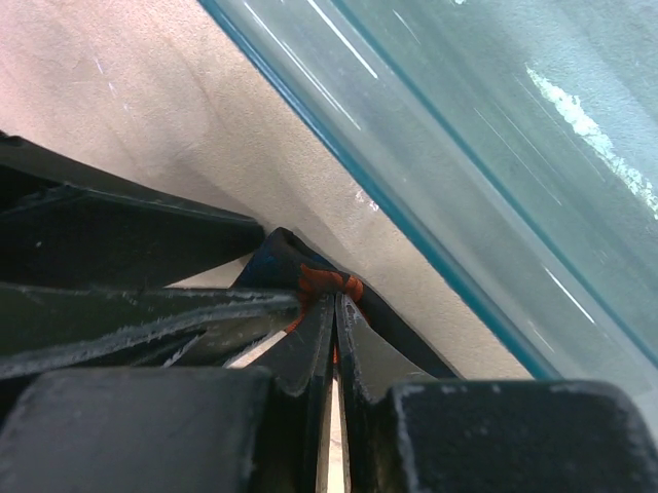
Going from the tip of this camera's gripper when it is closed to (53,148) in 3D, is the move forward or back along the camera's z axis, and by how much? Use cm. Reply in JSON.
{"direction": "forward", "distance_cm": 2.0}

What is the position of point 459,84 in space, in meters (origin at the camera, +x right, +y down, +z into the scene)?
(0.036, -0.050, 0.119)

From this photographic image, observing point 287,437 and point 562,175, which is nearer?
point 287,437

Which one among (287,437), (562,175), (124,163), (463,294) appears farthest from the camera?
(124,163)

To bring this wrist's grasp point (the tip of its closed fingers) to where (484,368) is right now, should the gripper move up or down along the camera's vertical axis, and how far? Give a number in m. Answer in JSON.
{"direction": "down", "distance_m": 0.024}

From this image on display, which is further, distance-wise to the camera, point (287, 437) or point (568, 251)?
point (568, 251)

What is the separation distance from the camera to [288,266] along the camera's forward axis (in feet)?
0.446

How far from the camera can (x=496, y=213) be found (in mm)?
128

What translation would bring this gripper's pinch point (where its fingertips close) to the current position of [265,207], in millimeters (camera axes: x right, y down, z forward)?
(-25, -35, 1)

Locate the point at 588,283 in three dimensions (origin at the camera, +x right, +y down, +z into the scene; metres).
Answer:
(0.080, 0.010, 0.127)

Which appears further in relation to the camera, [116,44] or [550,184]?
[116,44]

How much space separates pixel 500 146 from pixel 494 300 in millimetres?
51

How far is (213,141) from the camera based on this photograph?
0.148 m

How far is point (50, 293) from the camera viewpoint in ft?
0.257

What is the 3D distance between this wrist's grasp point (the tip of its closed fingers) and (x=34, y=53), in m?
0.152

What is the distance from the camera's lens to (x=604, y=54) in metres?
0.106

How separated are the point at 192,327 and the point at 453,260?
8.5 centimetres

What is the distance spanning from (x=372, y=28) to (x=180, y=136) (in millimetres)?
79

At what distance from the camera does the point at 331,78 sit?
12.9 centimetres

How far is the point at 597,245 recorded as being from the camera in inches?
4.83

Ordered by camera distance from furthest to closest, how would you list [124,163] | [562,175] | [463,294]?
[124,163], [463,294], [562,175]

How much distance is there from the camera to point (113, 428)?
31 mm

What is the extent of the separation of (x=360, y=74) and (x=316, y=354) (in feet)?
0.286

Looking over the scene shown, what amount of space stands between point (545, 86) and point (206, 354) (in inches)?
4.81

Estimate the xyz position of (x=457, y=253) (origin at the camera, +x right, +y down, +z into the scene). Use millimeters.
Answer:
(40, 0, 136)

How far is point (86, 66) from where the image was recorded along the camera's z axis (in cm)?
15.2

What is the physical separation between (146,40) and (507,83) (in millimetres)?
123
